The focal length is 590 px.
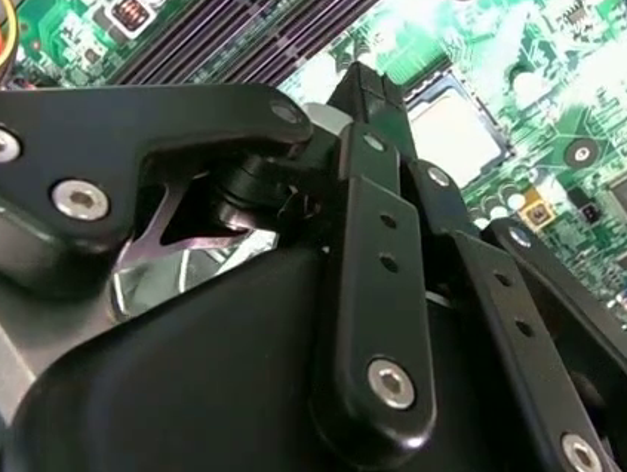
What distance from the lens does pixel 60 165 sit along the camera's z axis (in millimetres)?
78

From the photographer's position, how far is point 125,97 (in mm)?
97

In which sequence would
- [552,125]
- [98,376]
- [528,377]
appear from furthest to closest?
1. [552,125]
2. [528,377]
3. [98,376]

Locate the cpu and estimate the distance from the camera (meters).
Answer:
(457, 126), 0.191 meters

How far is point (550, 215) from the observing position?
0.685ft

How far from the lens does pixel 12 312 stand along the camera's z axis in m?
0.072

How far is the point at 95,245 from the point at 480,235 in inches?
3.34

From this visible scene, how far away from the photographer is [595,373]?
0.360ft

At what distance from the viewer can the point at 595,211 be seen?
20.8cm

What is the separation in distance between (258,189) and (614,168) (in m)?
0.150

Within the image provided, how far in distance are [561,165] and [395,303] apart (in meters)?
0.151

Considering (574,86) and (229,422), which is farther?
(574,86)

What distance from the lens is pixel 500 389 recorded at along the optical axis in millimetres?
83

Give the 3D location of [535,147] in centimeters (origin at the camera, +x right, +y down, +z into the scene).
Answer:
(7.7, -3.1, 20.2)

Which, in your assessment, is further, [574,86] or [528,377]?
[574,86]

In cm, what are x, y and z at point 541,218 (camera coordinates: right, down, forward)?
(8.2, -0.6, 21.0)

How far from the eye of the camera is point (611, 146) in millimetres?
202

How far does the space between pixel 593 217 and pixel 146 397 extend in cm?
19.0
